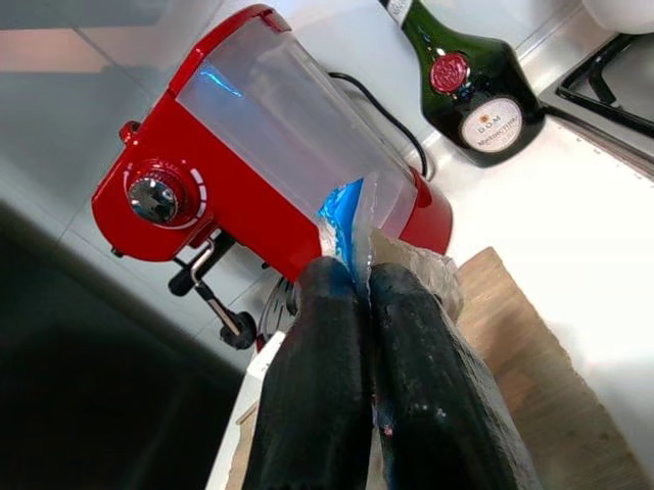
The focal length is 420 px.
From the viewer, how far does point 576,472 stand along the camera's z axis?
176 mm

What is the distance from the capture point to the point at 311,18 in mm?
475

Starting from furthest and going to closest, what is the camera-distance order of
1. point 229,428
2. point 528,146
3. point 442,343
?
point 229,428 → point 528,146 → point 442,343

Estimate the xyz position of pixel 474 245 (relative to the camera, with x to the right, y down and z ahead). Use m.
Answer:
(0.132, 0.004, 0.369)

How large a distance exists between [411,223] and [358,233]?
11.64 inches

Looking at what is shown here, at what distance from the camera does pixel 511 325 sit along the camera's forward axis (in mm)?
267

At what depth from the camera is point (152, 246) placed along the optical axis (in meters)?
0.393

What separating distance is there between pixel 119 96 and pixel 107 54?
0.052 meters

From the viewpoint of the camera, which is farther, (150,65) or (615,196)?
(150,65)

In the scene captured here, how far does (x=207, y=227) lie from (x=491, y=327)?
0.262 meters

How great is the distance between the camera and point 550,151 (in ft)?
1.237

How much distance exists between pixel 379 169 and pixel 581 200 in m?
0.164

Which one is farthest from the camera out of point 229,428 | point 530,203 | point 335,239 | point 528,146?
point 229,428

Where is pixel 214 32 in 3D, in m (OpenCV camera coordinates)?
(-0.087, -0.160, 0.313)

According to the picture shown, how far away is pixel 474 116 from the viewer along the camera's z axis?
39.6cm

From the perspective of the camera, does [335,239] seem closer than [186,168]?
Yes

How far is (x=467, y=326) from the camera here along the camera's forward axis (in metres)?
0.297

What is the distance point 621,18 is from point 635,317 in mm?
219

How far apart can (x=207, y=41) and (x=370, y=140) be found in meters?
0.163

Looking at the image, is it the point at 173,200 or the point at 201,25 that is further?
the point at 201,25

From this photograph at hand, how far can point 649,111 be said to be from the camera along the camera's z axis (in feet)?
0.963

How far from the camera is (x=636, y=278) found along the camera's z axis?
0.225m

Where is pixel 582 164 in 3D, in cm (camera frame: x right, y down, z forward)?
(20.6, -6.1, 32.9)
